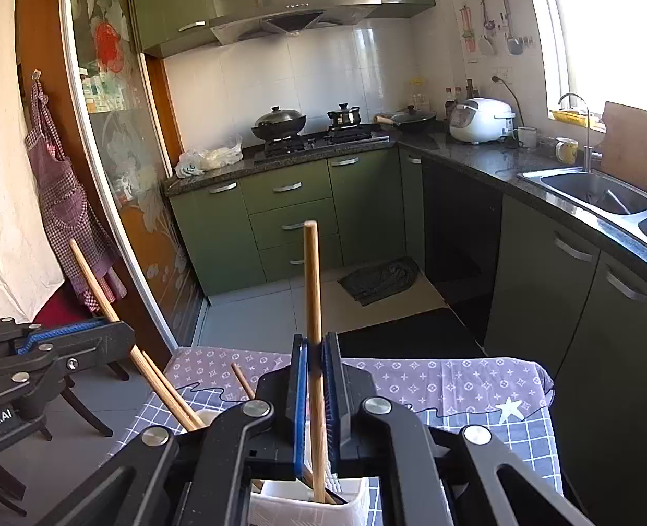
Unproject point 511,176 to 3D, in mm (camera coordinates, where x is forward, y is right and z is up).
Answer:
(848, 581, 268)

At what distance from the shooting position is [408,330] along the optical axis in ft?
4.86

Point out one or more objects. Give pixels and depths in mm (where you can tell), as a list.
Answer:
- single upright chopstick (313, 320): 118 mm
- checked apron (61, 195): 873 mm
- white holder (312, 511): 161 mm
- sliding glass door (119, 148)

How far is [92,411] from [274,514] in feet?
5.38

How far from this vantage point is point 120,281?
1160mm

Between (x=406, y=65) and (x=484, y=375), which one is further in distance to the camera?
(x=406, y=65)

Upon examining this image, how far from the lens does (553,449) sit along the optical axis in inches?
10.11

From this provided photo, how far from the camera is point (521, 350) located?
897 millimetres

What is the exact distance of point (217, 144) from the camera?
1939 mm

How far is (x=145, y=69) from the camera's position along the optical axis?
137.8 centimetres

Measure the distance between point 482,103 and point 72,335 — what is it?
1.59 m

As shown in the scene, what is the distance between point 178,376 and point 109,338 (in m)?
0.41

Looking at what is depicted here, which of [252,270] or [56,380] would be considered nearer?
[56,380]

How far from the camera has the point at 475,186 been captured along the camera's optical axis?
100.4 cm

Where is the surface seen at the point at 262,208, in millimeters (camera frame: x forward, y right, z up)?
(1670, -323, 288)

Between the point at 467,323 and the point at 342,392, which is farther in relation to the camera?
the point at 467,323

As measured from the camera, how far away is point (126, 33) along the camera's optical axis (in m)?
1.13

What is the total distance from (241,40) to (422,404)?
215.4cm
